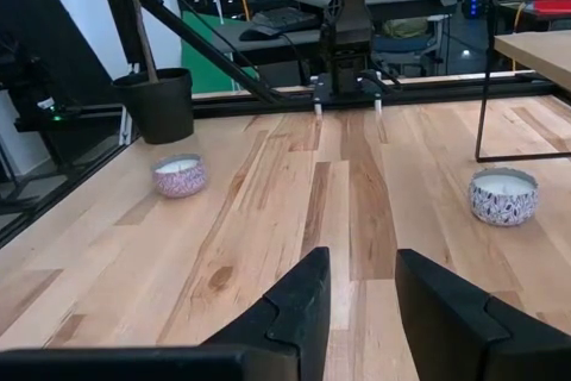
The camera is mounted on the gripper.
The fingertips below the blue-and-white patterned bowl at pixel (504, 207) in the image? Yes
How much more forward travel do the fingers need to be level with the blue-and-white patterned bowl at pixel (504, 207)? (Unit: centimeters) 23
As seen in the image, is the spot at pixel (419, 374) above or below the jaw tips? Below
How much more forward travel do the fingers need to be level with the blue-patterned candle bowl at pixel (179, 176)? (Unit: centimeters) 33
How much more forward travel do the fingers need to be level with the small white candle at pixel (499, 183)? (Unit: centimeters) 26
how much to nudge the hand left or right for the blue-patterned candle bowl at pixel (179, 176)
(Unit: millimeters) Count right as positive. -191
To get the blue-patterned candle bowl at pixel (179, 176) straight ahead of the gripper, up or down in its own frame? down
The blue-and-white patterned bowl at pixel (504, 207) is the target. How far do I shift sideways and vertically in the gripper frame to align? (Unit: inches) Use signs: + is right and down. 6, 3
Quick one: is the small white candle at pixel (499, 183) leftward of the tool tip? No
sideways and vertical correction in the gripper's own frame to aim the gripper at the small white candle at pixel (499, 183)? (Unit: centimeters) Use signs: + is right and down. 15, 6
